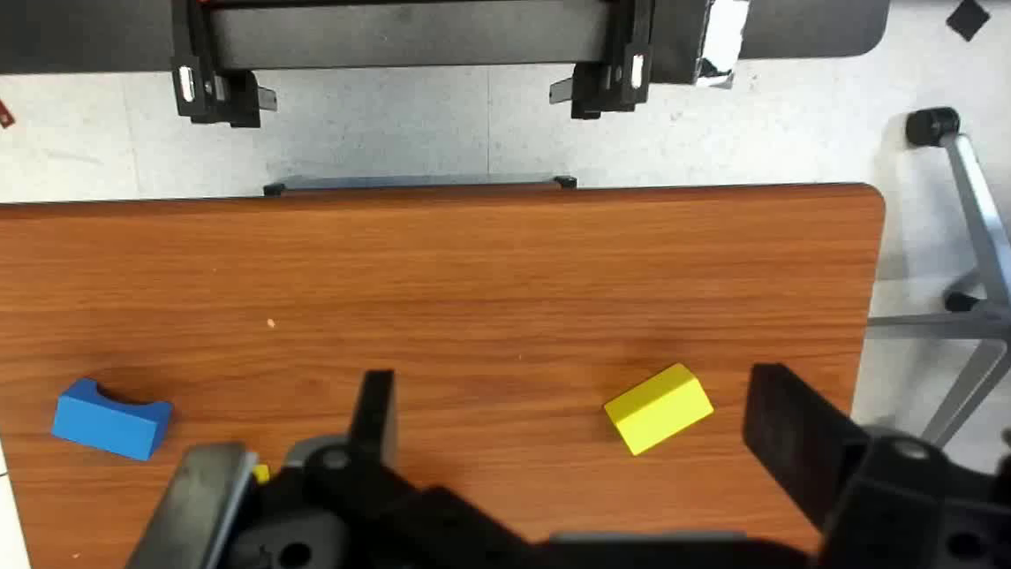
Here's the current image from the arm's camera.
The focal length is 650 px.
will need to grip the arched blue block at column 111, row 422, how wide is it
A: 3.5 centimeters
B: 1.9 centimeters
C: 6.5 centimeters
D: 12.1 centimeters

A

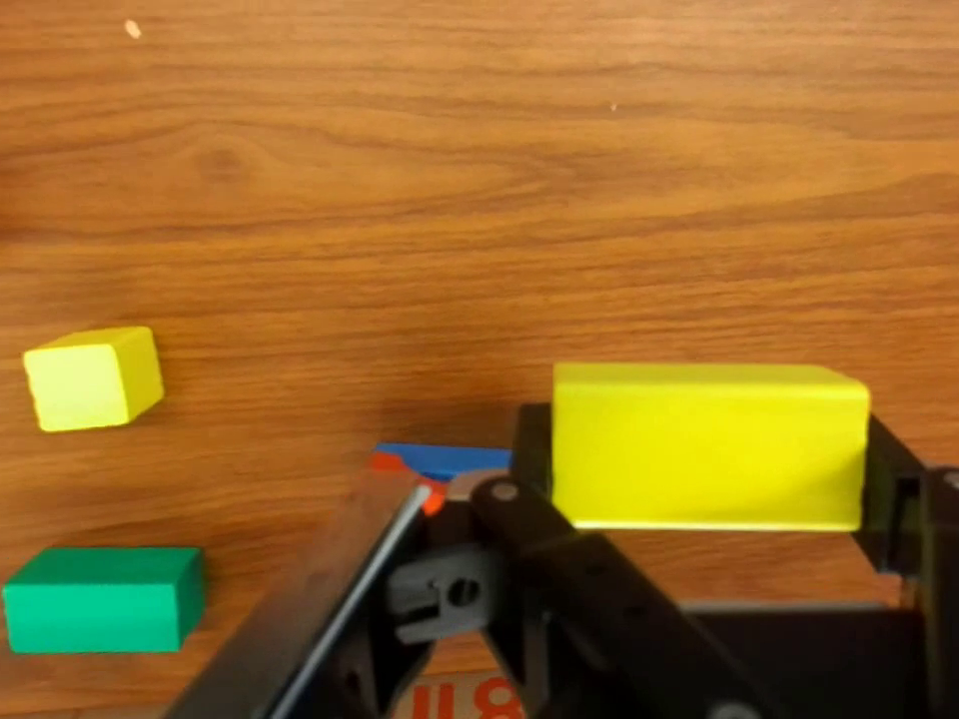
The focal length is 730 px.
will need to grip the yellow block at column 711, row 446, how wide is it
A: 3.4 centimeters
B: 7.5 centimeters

A

